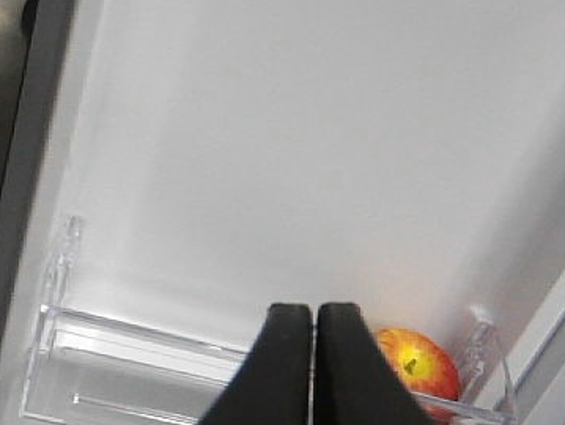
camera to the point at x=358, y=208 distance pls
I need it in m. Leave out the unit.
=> 0.468
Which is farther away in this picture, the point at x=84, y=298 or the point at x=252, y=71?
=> point at x=84, y=298
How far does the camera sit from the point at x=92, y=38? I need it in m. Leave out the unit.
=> 0.384
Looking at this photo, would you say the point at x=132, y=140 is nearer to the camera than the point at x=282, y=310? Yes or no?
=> No.
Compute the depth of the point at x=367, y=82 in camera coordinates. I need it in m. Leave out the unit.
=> 0.420
